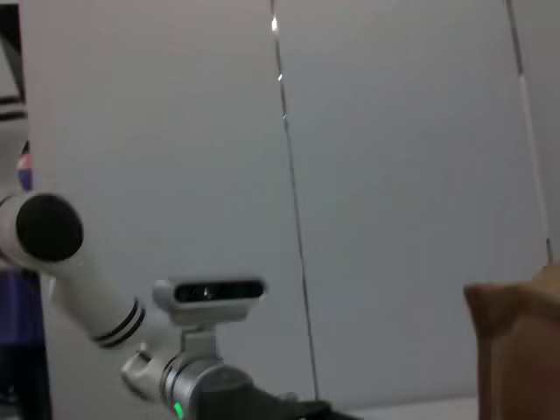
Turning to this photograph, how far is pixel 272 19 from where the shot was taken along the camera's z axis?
85.7 cm

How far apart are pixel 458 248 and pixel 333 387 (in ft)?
0.982

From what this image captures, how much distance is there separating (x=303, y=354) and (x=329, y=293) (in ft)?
0.343

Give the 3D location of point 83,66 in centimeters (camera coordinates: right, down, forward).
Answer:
(-31.4, -22.5, 82.9)

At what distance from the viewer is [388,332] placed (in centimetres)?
85.0

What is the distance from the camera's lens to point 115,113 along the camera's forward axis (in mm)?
832

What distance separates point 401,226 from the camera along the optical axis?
858 millimetres

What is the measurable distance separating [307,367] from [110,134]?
47.9 centimetres

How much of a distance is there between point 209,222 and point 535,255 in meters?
0.530

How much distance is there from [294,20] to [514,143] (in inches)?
16.28

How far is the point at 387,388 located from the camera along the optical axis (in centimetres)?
84.9

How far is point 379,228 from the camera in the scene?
0.855 m

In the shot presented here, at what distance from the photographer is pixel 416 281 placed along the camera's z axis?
85.7 cm

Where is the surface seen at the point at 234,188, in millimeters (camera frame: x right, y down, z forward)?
(-83, -36, 841)

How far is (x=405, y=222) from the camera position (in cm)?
85.9

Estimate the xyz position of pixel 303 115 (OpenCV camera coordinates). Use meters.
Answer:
(0.028, -0.155, 0.853)

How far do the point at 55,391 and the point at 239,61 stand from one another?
0.583 metres

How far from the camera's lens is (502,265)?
34.13 inches
